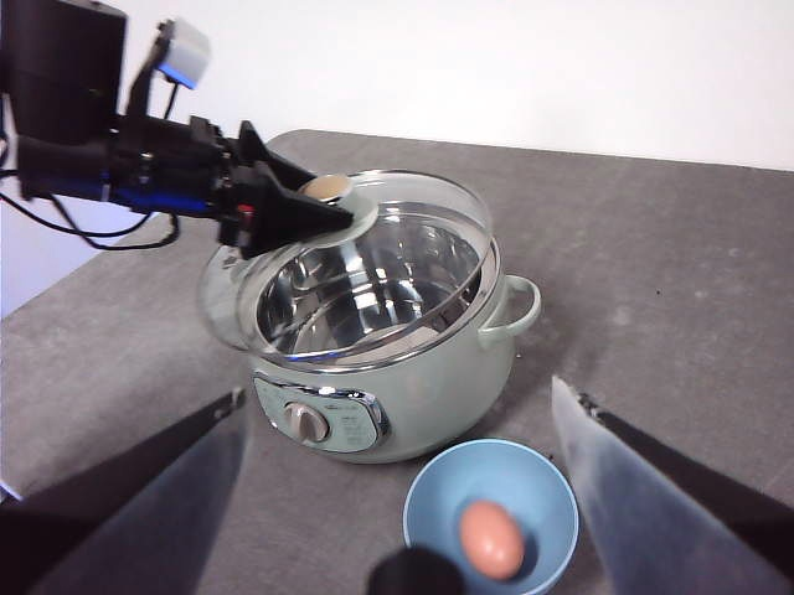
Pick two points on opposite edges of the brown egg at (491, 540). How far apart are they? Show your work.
True size ≈ 4.1 cm
Endpoints: (466, 554), (518, 526)
Size in pixels = √((518 - 466)² + (554 - 526)²) = 59 px
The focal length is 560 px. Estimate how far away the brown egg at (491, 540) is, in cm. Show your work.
Depth = focal length × true size / size in pixels = 560 × 4.1 / 59 = 38.9 cm
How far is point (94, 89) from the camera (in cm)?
33.0
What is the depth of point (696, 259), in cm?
61.7
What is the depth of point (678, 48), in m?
0.692
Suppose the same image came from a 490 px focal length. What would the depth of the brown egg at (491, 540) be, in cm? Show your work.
Depth = focal length × true size / size in pixels = 490 × 4.1 / 59 = 34.1 cm
